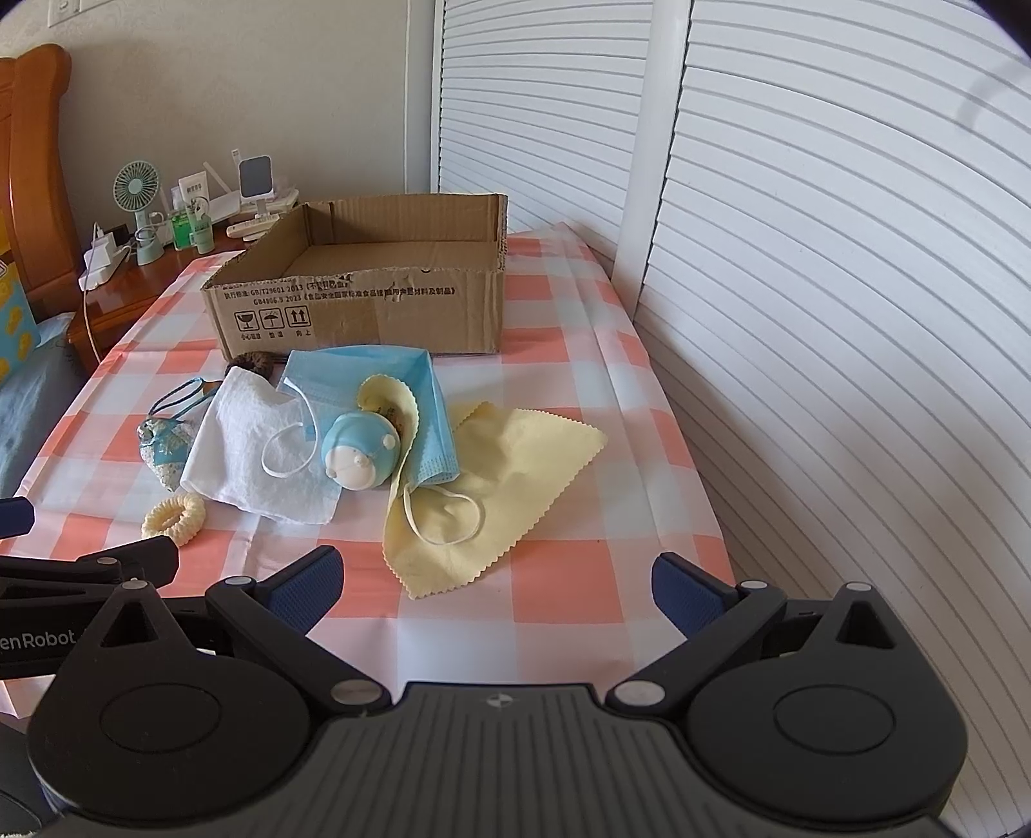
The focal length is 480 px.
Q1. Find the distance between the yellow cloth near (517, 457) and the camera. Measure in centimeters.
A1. Approximately 29.7 centimeters

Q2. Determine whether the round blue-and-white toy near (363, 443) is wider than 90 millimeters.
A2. No

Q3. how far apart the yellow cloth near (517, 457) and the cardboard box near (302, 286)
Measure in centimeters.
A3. Approximately 21.1 centimeters

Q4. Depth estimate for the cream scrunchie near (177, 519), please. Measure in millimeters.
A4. Approximately 257 millimeters

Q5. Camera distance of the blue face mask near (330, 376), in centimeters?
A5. Approximately 26.9 centimeters

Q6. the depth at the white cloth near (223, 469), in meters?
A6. Approximately 0.269 meters

